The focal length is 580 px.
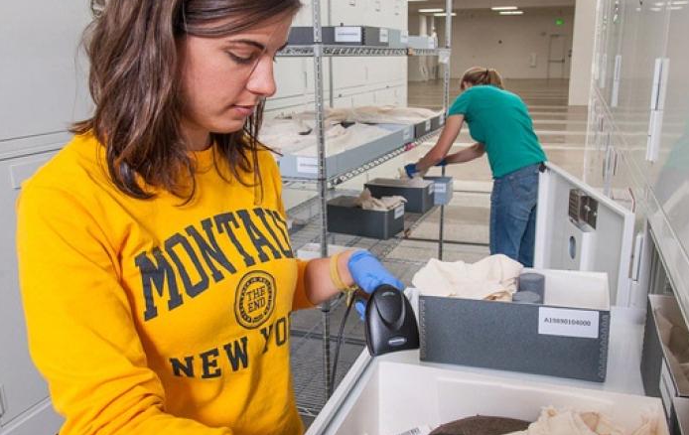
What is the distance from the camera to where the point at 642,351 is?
47.2 inches

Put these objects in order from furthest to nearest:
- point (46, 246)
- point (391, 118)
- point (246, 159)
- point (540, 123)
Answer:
point (540, 123)
point (391, 118)
point (246, 159)
point (46, 246)

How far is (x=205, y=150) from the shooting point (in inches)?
45.2

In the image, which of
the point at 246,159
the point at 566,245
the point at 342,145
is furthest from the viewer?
the point at 342,145

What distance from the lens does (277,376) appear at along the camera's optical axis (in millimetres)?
1171

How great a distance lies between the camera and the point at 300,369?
3.12 meters

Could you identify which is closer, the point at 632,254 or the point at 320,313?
the point at 632,254

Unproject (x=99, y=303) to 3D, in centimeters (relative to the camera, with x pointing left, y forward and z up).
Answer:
(34, 82, -12)

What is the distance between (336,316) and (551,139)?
722cm

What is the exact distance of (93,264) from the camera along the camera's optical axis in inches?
33.1

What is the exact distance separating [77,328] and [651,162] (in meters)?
1.15

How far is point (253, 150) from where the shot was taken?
1.25m

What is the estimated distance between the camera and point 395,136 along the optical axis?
3002 mm

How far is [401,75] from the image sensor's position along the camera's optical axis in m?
6.82

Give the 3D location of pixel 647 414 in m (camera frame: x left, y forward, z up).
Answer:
(-0.53, 1.00, -0.35)

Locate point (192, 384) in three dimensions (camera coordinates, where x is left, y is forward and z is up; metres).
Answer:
(0.27, 1.03, -0.30)

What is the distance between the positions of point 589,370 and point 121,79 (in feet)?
3.43

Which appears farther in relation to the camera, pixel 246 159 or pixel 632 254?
pixel 632 254

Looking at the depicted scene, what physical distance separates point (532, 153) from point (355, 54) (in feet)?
5.15

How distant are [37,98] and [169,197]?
5.70 feet

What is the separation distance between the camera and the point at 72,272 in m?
0.81

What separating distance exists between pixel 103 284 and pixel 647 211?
1137 millimetres

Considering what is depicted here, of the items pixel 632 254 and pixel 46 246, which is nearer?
pixel 46 246
